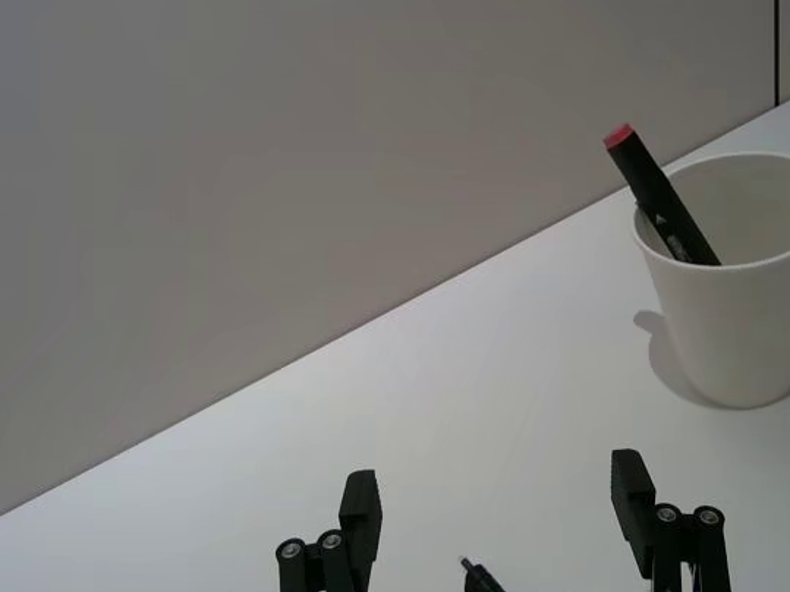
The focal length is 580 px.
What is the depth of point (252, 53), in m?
0.338
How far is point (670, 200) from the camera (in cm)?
27.1
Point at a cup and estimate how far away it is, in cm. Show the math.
Position in the image: (767, 210)
Endpoints: (694, 385), (754, 152)
Span in pixels = sqrt((754 - 694)**2 + (385 - 152)**2) = 241 px
True span ~ 12.2 cm
Distance from the camera = focal length * true span / span in pixels = 580 * 12.2 / 241 = 29.4 cm
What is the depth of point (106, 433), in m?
0.421
